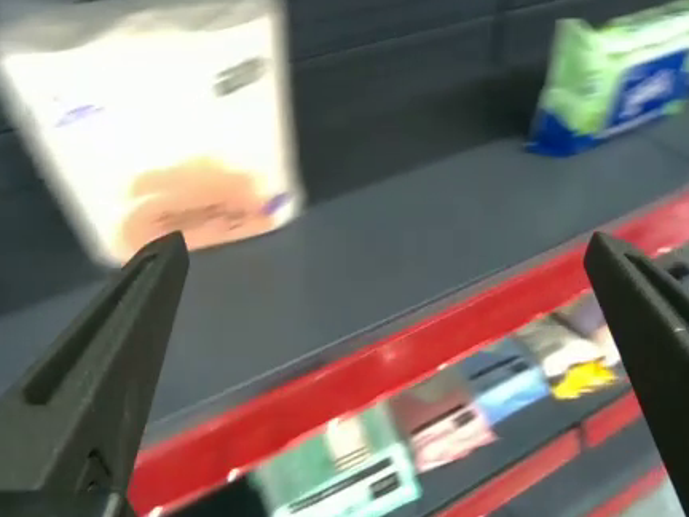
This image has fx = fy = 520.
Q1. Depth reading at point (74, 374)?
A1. About 8.5 centimeters from the camera.

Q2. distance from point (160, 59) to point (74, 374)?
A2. Straight line: 26.0 centimeters.

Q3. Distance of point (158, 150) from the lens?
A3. Somewhere near 33.3 centimeters.

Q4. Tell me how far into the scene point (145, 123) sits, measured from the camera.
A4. Its depth is about 32.0 centimeters.

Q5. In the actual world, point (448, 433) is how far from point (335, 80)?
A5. Best guess: 46.4 centimeters.

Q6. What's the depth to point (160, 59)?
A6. It's about 30.1 centimeters away.

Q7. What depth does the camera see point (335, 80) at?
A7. Estimated at 56.9 centimeters.

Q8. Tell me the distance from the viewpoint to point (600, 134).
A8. The camera is 46.8 centimeters from point (600, 134).

